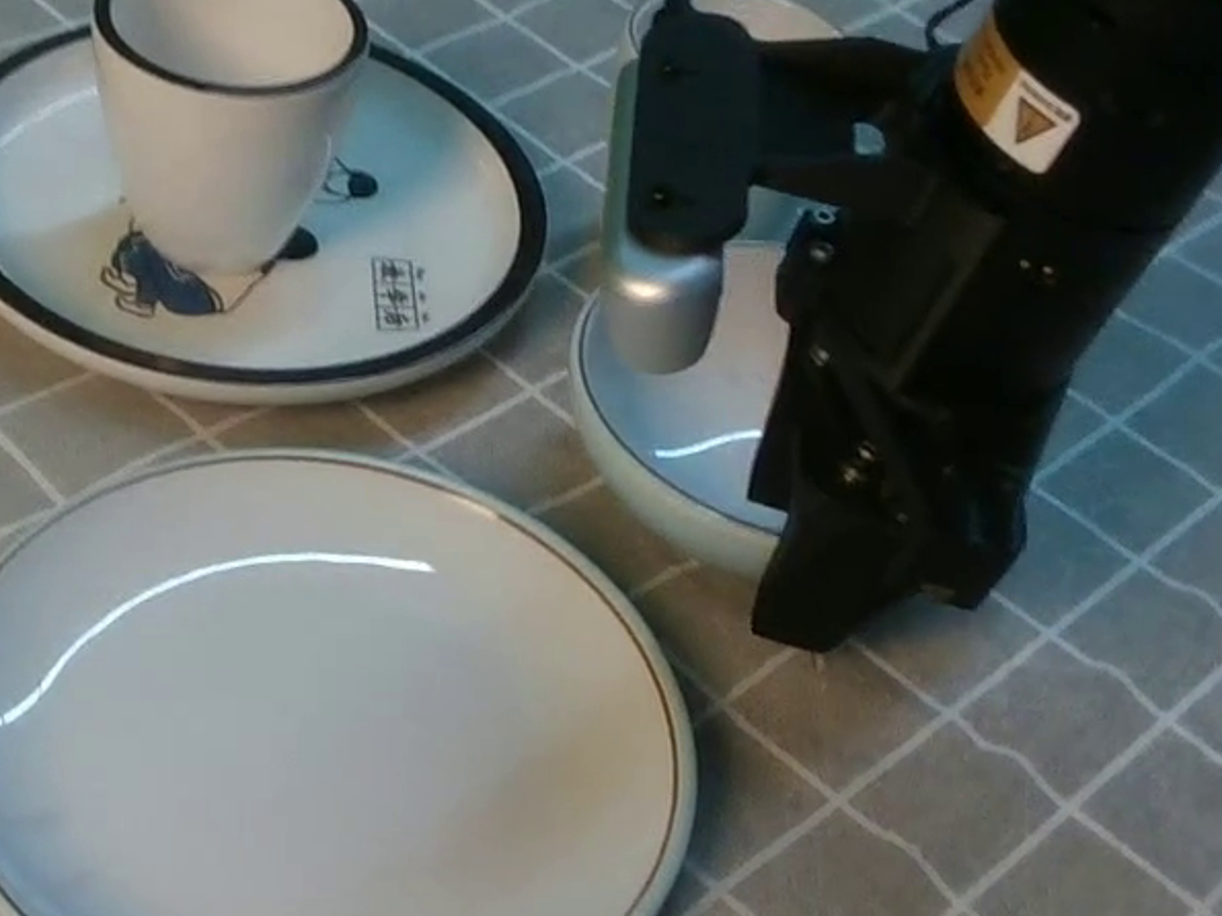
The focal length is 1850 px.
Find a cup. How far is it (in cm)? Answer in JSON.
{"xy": [228, 27], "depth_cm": 54.2}
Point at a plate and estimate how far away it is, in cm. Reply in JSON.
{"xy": [311, 726], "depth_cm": 45.2}
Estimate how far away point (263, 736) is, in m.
0.448
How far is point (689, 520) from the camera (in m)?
0.483
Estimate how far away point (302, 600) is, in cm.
47.8
